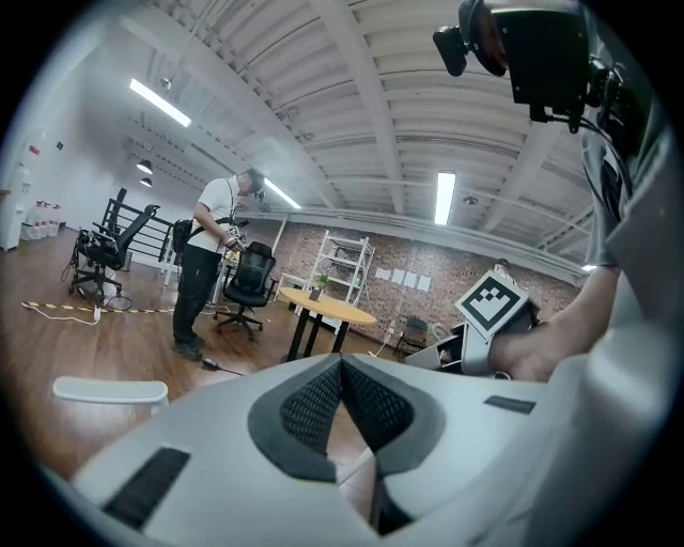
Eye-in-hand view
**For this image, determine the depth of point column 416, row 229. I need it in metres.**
about 3.79 metres

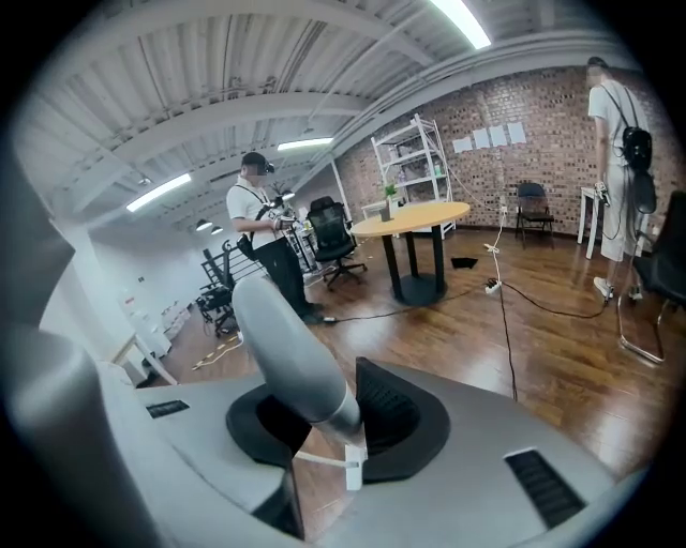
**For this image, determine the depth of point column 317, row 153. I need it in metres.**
about 4.85 metres

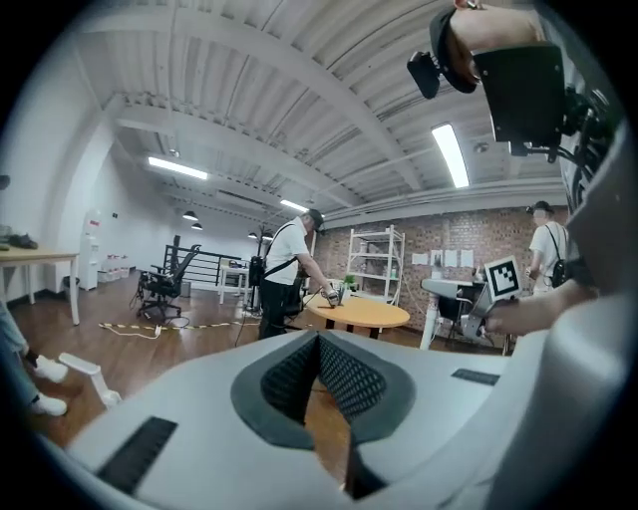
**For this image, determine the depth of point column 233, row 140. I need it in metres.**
about 2.09 metres

